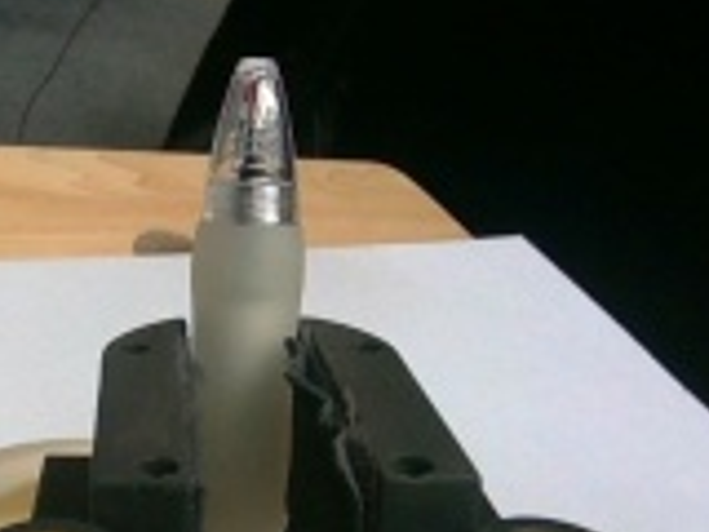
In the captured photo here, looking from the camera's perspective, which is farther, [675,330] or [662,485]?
[675,330]

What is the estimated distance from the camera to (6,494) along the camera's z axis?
11.6cm

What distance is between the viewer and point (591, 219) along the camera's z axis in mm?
1077

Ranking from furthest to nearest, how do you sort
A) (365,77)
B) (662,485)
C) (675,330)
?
(365,77) → (675,330) → (662,485)

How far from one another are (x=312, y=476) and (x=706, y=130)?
0.967 m

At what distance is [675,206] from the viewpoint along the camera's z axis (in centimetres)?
100.5

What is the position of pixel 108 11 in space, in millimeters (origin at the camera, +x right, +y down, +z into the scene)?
(-582, -602, 2275)

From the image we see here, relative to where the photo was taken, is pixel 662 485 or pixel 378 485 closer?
pixel 378 485

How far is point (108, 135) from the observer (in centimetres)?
179.7

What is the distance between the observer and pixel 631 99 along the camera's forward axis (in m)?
1.059

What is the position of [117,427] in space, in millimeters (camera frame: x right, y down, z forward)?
(-21, 14, 82)

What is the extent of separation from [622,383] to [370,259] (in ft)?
0.476

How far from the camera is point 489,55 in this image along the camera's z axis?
1.217 meters

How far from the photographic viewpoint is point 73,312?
0.318 meters

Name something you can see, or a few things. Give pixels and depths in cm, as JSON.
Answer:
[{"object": "frosted white pen", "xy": [241, 374], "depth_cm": 10.3}]

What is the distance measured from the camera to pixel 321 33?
4.721ft

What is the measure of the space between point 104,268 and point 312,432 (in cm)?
27.1

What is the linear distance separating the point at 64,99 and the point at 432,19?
32.67 inches
